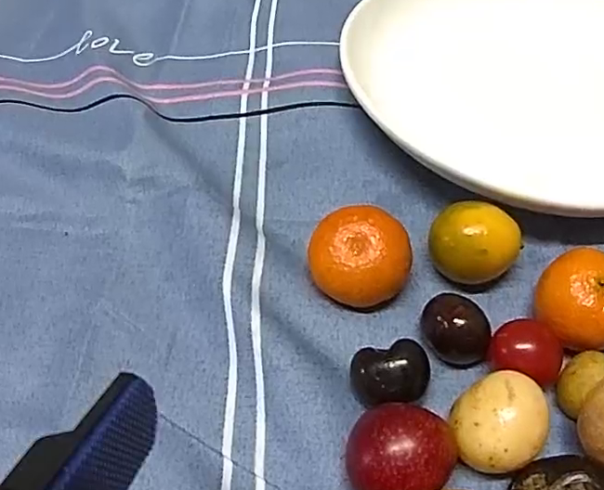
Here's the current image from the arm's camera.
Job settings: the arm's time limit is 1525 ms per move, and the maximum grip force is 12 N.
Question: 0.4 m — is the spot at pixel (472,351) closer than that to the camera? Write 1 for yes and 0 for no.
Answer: 1

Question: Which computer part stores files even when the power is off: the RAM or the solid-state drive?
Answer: The solid-state drive

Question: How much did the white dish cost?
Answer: Can't tell from a photo.

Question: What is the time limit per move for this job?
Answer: The time limit is 1525 ms per move.

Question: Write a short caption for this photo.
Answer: Assorted fruit on a blue cloth

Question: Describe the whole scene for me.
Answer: A group of round, fruit-like items in orange, yellow, red, cream and dark colours sits on a blue cloth with white, pink and black lines. Part of a white dish shows at the top right, and a dark blue and black gripper part reaches in from the bottom left.

